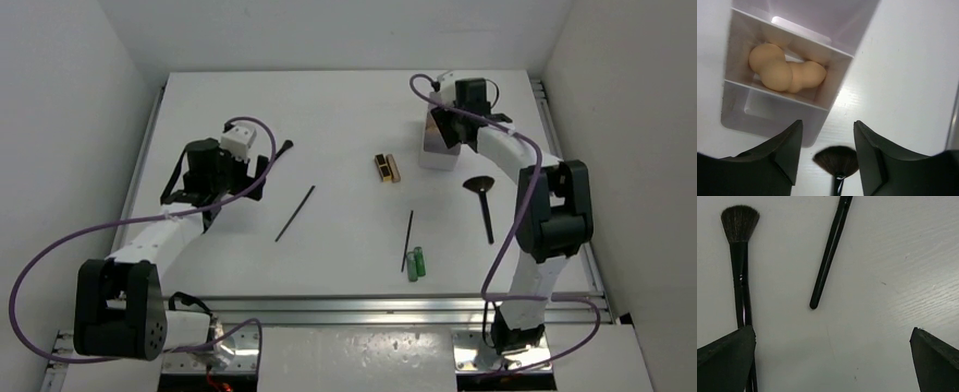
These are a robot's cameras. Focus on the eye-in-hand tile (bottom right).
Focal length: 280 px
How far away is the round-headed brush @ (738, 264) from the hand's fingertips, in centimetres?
About 16.2 centimetres
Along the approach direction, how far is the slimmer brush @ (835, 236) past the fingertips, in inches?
About 5.4 inches
